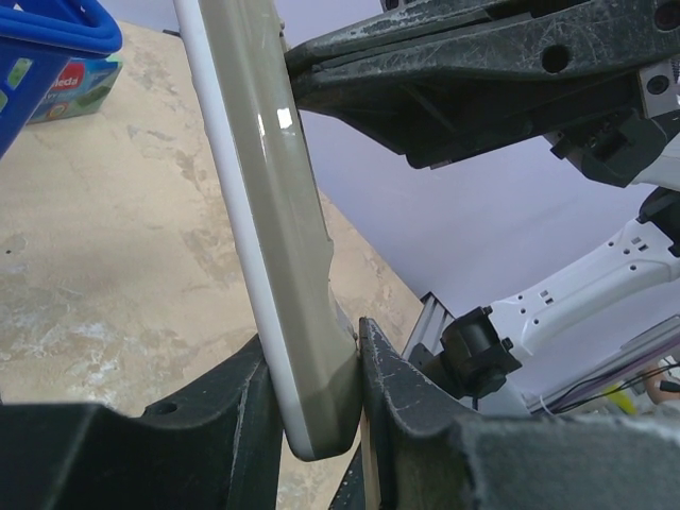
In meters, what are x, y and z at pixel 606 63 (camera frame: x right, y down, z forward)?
(0.078, -0.058, 0.122)

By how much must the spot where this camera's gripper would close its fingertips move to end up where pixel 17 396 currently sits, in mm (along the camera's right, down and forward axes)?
(-198, 62, 108)

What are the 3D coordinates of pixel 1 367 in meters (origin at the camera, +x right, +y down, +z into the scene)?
(-0.219, 0.069, 0.260)

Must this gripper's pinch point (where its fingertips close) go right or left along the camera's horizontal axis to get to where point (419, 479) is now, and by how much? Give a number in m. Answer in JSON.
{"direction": "right", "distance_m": 0.016}

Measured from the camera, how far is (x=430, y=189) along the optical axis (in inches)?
30.08

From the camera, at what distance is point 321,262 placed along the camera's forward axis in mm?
109

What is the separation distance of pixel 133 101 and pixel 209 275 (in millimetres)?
288

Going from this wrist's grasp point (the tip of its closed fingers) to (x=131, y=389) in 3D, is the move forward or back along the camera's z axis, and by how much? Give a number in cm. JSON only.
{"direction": "forward", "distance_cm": 15.9}

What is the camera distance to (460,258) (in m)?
0.786

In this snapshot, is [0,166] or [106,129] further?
[106,129]

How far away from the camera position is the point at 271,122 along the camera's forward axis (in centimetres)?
10.5

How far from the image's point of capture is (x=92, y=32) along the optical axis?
0.183 metres

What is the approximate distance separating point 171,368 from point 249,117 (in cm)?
29.7

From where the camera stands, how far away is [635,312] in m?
0.698

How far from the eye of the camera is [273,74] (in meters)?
0.108

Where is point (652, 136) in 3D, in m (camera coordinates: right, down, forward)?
(0.178, -0.071, 0.238)

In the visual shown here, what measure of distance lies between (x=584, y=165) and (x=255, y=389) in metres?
0.255

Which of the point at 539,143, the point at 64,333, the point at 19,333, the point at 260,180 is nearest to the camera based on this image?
the point at 260,180

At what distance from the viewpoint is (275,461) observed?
0.354ft

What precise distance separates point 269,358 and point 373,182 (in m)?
0.721

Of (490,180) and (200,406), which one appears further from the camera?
(490,180)

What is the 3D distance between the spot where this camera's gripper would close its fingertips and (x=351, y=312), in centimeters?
44.6

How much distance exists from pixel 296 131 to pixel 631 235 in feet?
1.489

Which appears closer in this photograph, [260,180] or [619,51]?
[260,180]

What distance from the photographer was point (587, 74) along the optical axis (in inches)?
4.93

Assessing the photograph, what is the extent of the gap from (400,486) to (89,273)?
36.5 centimetres

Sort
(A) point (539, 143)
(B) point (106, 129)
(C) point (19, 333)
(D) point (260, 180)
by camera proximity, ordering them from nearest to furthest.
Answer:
(D) point (260, 180) → (C) point (19, 333) → (B) point (106, 129) → (A) point (539, 143)
